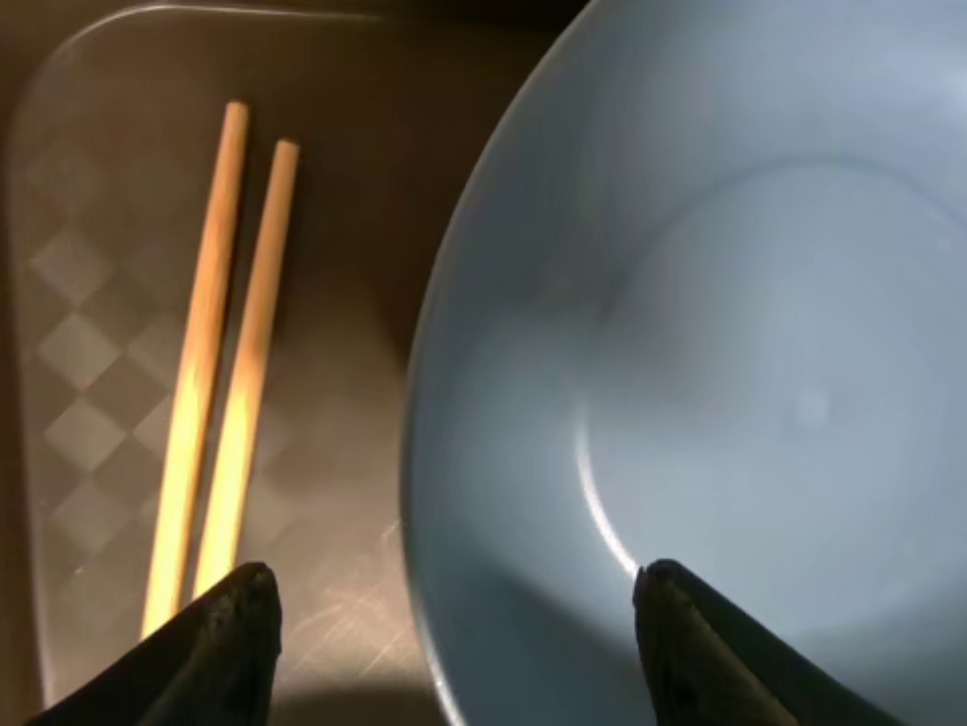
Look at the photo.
pre-approach gripper alignment for the brown tray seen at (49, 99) - 7.9cm left and 6.3cm up.
